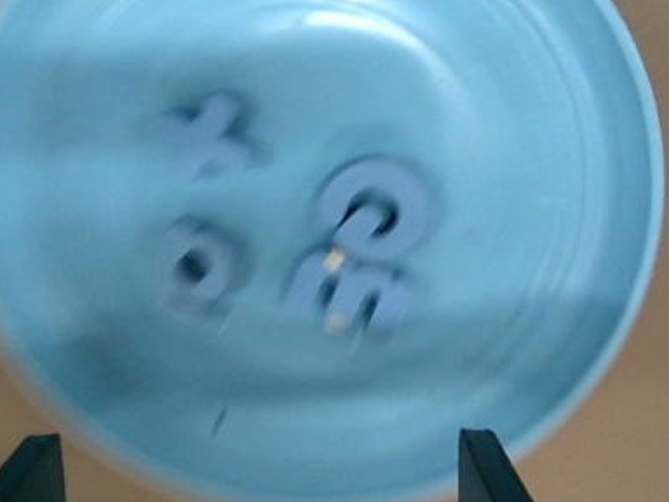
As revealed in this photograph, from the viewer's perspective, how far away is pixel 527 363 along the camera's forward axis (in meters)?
0.210

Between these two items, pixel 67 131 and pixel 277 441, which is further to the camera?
pixel 277 441

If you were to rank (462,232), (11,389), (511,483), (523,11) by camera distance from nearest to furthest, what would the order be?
(511,483)
(523,11)
(462,232)
(11,389)

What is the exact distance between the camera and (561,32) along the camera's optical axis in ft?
0.582

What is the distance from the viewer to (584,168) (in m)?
0.193

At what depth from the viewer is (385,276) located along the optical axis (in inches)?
8.30

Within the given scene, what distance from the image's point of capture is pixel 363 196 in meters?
0.203

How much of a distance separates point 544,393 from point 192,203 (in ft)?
0.395

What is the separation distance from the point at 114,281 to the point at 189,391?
0.045m

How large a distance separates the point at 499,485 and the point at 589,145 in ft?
0.342

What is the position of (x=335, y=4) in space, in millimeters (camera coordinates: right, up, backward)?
(0, 70, -186)

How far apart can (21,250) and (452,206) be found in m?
0.131

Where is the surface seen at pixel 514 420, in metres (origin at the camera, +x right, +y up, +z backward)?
(0.054, -0.051, -0.210)

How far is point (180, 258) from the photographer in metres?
0.211

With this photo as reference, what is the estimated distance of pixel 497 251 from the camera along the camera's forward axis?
8.23 inches

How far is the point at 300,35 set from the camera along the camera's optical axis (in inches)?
7.44

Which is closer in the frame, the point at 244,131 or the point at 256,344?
the point at 244,131

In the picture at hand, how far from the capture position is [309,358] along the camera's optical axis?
0.225 m

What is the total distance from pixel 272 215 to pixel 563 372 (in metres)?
0.098

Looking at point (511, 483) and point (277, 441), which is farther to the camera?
point (277, 441)

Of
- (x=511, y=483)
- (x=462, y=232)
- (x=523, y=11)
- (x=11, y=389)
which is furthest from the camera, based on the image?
(x=11, y=389)

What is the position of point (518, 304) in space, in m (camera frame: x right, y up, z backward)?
(0.056, -0.016, -0.211)

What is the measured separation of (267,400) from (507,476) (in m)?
0.113
